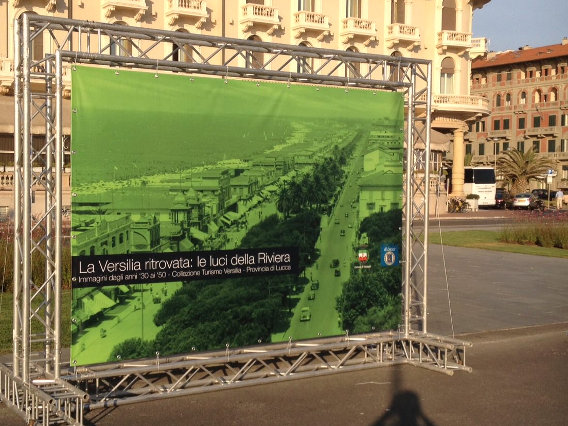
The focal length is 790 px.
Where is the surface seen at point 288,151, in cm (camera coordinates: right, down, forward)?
(5, -66, 847)

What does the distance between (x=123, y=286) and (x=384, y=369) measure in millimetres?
3388

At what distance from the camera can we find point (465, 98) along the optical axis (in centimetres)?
5416

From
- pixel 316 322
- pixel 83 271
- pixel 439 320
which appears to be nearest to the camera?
pixel 83 271

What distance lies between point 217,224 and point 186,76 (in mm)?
1485

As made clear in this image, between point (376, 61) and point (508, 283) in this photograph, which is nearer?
point (376, 61)

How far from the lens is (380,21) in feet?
162

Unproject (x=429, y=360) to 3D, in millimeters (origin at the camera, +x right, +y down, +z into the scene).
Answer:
(1741, 1765, 9433)

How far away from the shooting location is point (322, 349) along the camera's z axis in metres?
8.75

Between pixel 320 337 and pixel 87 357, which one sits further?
pixel 320 337

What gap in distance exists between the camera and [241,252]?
8.12 meters

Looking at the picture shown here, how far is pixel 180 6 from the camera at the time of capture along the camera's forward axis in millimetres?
40681

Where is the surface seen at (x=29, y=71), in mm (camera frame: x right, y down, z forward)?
(-2240, -1248, 7029)

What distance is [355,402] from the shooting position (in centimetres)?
772

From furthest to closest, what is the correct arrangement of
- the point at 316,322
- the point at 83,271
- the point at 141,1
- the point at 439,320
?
the point at 141,1
the point at 439,320
the point at 316,322
the point at 83,271

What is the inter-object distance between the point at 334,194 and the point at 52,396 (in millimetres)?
3720

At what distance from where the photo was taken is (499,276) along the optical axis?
684 inches

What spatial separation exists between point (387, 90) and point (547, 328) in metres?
4.66

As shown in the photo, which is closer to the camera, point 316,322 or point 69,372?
point 69,372

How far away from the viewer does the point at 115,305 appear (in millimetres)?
7446

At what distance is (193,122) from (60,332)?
2.36 meters

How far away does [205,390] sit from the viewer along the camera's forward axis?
7.86m

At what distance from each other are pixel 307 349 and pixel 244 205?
5.85 feet
